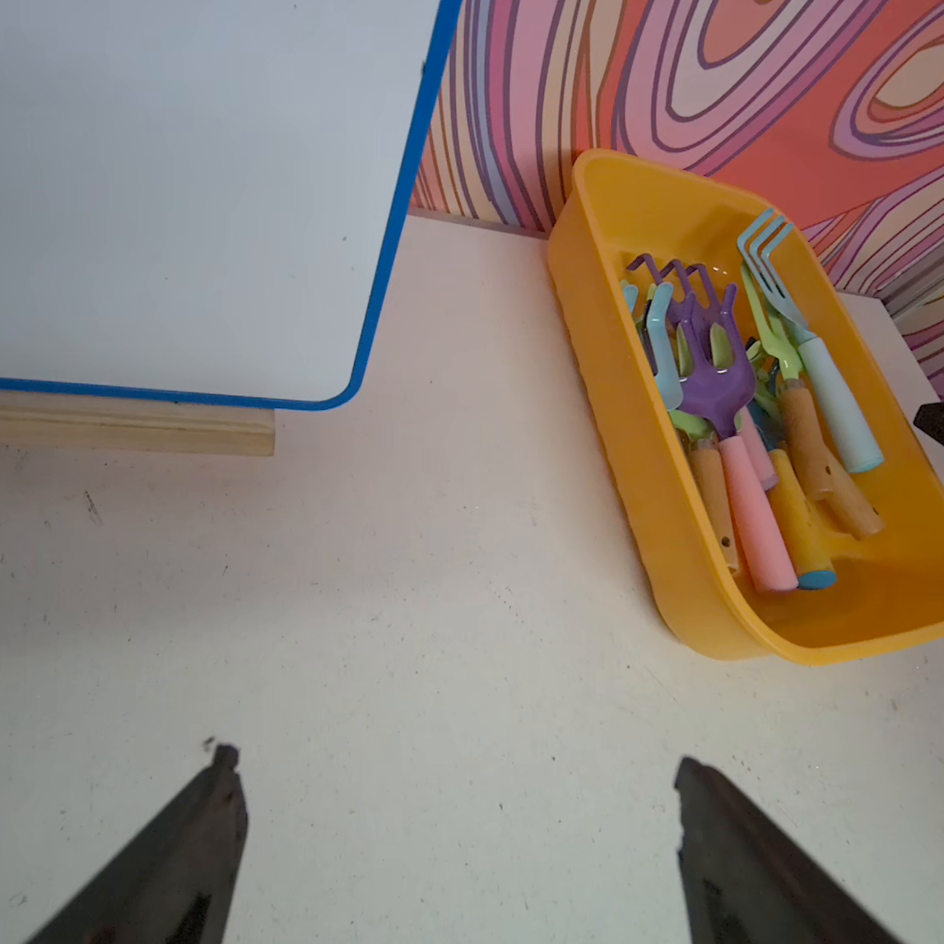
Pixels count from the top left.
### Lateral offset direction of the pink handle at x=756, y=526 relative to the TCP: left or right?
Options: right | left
right

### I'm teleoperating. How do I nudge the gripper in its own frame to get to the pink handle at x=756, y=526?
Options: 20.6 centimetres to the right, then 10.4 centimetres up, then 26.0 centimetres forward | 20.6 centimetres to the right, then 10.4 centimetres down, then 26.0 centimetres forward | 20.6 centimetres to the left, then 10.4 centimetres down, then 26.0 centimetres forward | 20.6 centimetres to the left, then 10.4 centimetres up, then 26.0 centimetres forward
20.6 centimetres to the right, then 10.4 centimetres down, then 26.0 centimetres forward

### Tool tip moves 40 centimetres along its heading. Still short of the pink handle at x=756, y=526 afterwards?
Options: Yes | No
No

